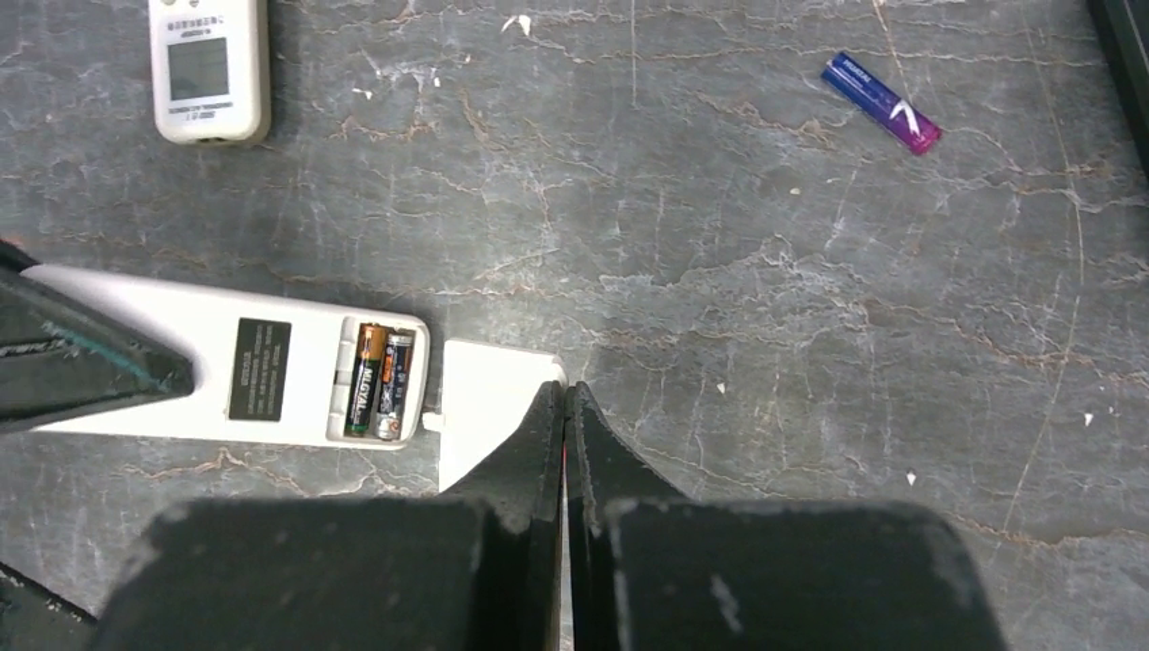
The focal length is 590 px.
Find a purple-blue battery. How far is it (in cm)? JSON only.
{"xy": [843, 73], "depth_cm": 19.5}
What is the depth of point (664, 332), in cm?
22.2
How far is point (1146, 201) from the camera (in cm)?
18.5
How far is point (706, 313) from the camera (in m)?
0.218
